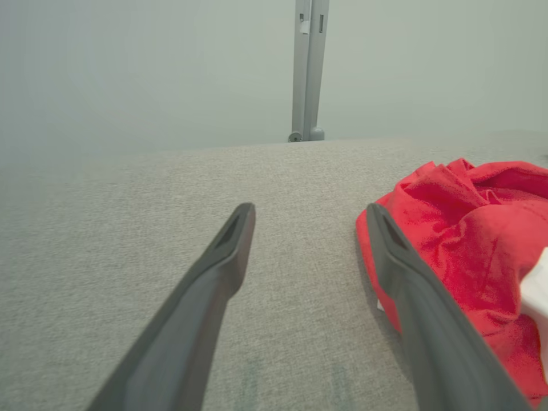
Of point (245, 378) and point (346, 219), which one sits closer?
point (245, 378)

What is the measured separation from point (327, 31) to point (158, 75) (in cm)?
37.7

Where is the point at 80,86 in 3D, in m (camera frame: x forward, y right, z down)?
(0.577, -0.388, -0.241)

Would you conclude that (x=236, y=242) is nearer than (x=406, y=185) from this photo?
Yes

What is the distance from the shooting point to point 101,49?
54.4 cm

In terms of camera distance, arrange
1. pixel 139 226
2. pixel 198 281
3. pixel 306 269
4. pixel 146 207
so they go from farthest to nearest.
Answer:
pixel 146 207
pixel 139 226
pixel 306 269
pixel 198 281

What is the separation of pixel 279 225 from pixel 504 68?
0.915 m

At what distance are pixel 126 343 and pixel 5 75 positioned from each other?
64.7 cm

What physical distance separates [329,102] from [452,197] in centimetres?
60.3

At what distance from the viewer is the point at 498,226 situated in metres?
0.132

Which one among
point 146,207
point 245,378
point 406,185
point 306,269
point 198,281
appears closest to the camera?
point 198,281

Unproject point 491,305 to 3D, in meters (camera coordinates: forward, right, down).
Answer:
(0.130, 0.110, 0.051)

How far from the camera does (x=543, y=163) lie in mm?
350

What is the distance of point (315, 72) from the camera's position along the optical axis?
0.647 metres

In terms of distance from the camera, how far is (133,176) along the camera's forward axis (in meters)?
0.319

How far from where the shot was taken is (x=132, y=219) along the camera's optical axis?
0.259 m

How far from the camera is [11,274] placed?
0.217m

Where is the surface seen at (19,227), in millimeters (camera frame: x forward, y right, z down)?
(256, -221, 19)

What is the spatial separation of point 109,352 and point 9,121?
0.665 meters

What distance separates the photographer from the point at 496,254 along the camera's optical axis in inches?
5.11

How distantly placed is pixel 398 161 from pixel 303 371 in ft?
0.915

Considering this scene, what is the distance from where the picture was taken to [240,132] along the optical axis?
697mm

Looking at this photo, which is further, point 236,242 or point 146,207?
point 146,207
